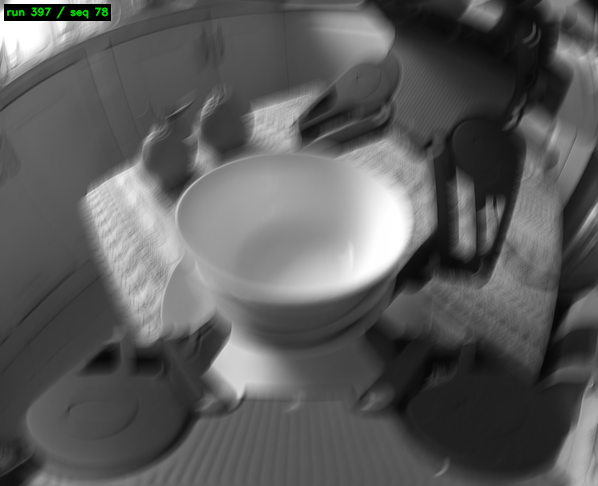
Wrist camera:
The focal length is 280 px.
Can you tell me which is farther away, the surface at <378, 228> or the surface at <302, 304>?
surface at <378, 228>

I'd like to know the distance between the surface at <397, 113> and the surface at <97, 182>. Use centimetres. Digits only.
99.3

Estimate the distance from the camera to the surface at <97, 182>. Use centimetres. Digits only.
76.8

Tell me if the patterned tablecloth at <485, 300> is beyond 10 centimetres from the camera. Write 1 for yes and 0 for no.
1

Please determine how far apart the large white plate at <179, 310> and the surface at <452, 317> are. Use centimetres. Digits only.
21.9

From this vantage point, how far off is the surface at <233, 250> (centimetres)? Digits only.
14.9

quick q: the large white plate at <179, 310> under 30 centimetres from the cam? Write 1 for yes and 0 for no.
1

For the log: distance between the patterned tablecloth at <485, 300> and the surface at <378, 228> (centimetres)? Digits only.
16.2

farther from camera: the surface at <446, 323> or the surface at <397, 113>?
surface at <446, 323>

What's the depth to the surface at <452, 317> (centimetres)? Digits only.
20.6

